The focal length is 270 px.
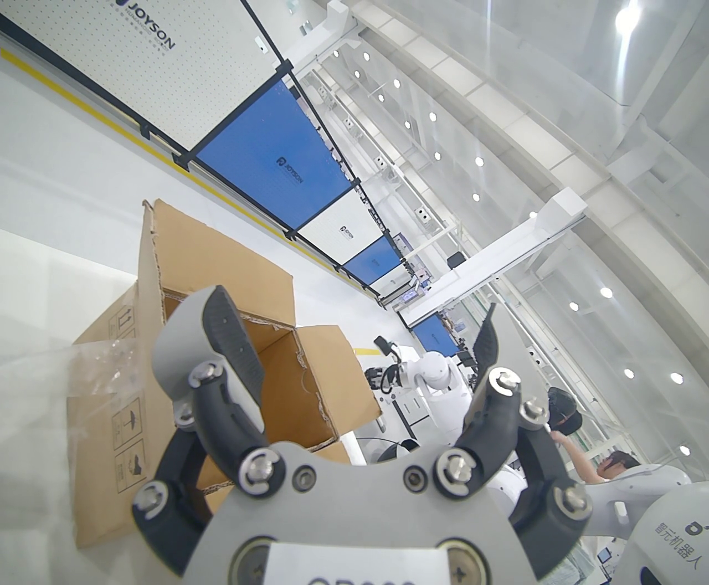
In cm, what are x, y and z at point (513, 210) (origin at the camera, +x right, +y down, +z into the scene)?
(491.9, -266.0, 841.4)

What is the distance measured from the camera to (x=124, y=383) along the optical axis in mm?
245

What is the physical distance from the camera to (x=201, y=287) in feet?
1.19

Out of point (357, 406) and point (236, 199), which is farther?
point (236, 199)

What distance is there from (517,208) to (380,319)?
6.20m

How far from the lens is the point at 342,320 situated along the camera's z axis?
3.56m

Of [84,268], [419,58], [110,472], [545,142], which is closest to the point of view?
[110,472]

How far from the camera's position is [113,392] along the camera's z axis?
251mm

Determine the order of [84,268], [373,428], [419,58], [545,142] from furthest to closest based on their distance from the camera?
[419,58], [545,142], [373,428], [84,268]

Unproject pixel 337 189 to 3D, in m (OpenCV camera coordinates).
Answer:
(-0.284, -1.245, 3.164)

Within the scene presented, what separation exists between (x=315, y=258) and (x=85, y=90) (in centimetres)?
286.9

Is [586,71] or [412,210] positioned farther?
[412,210]

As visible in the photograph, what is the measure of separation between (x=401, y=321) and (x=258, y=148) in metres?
6.55

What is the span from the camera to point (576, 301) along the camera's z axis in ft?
28.13

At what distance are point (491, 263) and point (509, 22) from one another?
6.52 meters

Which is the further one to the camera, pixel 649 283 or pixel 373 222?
pixel 649 283

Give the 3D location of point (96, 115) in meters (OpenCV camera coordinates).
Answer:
(-1.632, -1.091, 1.485)

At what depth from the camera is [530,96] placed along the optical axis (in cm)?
722.5

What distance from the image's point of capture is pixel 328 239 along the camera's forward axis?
3896 millimetres

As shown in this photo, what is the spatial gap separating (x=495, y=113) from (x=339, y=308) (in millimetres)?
8001

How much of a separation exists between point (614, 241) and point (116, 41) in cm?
913.4

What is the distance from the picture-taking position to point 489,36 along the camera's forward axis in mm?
7110

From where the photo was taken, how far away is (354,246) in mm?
4359
